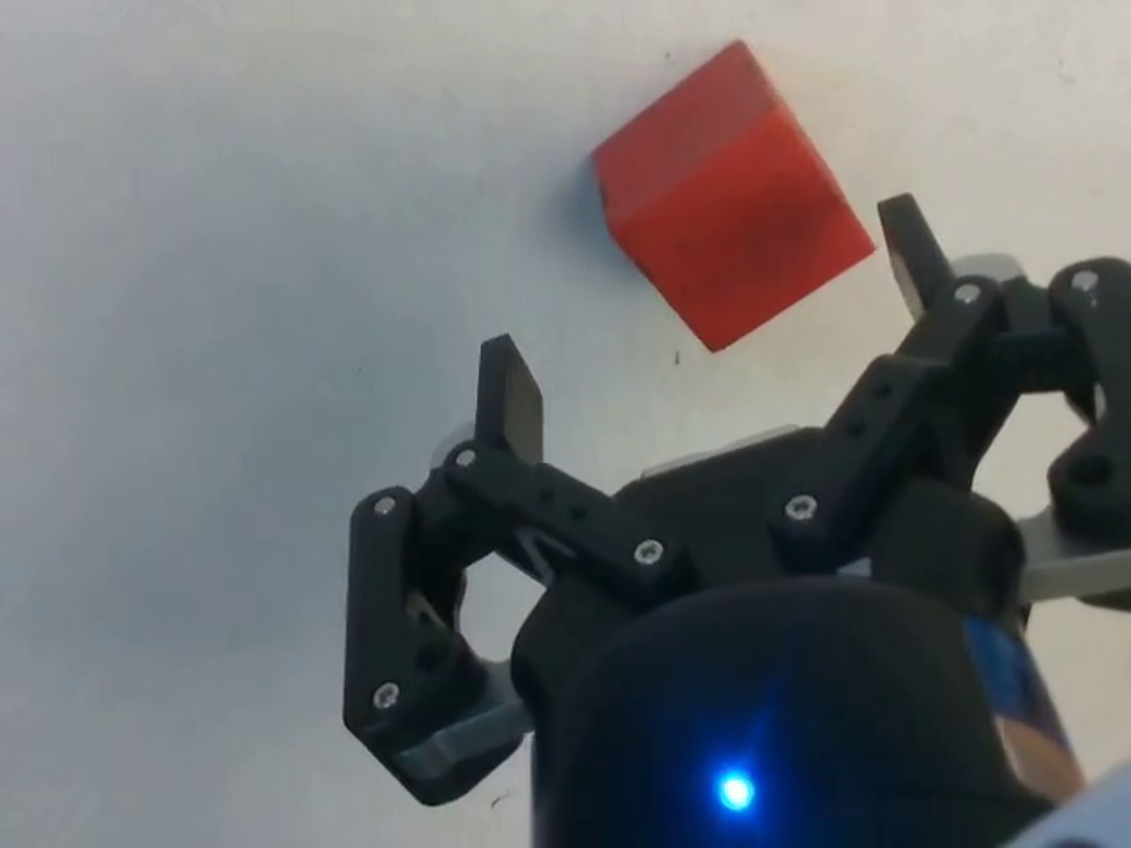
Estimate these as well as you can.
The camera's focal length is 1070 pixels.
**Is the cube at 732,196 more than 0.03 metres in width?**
Yes.

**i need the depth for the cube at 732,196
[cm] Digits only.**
25.5

